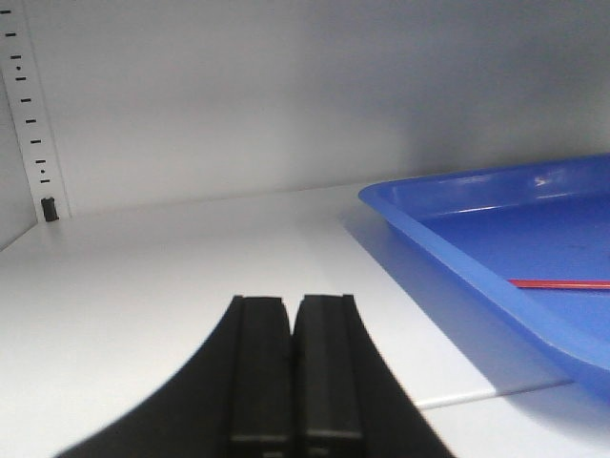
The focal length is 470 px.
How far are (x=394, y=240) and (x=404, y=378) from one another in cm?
15.5

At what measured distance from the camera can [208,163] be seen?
496 millimetres

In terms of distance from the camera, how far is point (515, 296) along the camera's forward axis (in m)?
0.18

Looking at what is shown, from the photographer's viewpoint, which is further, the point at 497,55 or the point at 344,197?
the point at 497,55

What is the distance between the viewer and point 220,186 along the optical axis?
505 mm

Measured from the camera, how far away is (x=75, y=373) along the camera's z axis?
211 millimetres

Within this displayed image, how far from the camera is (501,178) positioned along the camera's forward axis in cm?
37.8

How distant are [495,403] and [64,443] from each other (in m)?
0.15

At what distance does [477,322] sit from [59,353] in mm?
198

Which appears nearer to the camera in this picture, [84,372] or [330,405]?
[330,405]

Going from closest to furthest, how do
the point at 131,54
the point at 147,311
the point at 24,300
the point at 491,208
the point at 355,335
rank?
the point at 355,335, the point at 147,311, the point at 24,300, the point at 491,208, the point at 131,54

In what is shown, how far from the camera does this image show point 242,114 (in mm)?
487

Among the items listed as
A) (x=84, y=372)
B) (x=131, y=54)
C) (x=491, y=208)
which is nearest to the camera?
(x=84, y=372)

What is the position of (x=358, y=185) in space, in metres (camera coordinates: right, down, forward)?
(0.069, -0.024, 0.505)

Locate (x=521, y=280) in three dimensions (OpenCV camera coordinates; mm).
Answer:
(121, 39, 253)

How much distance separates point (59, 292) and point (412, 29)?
1.340 ft

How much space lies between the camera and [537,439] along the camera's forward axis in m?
0.15

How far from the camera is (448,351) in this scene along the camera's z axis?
201mm

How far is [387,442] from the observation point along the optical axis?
0.07 m

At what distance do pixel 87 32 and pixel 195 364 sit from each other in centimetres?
44.3

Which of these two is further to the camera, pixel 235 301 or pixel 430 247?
pixel 430 247

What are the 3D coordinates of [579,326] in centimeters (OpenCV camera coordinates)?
(12.5, 5.2, 20.8)

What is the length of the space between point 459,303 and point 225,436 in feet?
0.64
